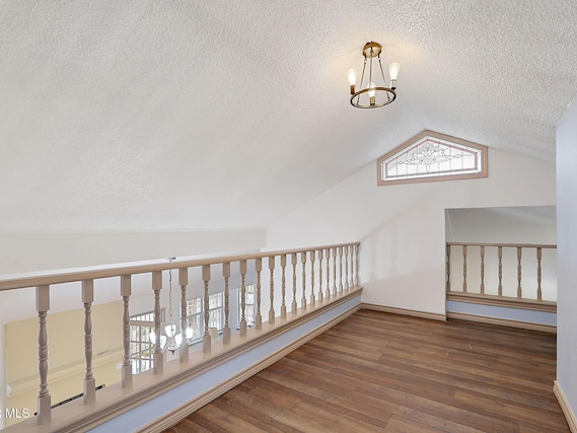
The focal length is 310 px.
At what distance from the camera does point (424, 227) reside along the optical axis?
4.11 meters

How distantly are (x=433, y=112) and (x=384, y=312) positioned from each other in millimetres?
2677

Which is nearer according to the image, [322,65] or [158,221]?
[322,65]

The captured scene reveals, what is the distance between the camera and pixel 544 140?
2734 millimetres

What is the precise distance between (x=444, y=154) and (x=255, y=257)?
9.73 ft

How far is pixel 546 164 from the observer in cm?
349

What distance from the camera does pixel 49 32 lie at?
146 cm

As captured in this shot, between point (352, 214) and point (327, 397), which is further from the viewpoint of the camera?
point (352, 214)

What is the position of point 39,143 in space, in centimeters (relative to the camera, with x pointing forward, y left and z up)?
(198, 164, 48)

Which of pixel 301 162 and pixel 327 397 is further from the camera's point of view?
pixel 301 162

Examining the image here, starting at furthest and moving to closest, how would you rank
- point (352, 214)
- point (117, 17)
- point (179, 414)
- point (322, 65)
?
point (352, 214) → point (322, 65) → point (179, 414) → point (117, 17)

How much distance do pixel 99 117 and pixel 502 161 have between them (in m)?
4.15

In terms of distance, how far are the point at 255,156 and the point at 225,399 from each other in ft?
7.23

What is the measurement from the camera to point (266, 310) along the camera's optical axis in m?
5.69

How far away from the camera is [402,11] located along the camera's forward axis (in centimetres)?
169

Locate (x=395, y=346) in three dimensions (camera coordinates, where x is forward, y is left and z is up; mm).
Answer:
(3117, -1085, -1311)

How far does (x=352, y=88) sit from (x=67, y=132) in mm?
1967

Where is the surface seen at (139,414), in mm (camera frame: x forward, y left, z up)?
(1732, 851, -1128)

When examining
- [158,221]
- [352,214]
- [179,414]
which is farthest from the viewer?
[352,214]

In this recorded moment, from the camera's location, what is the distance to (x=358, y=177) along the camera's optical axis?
4.62 meters

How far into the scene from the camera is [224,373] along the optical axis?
2271 mm

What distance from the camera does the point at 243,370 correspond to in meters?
2.43

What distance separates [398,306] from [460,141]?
2318mm
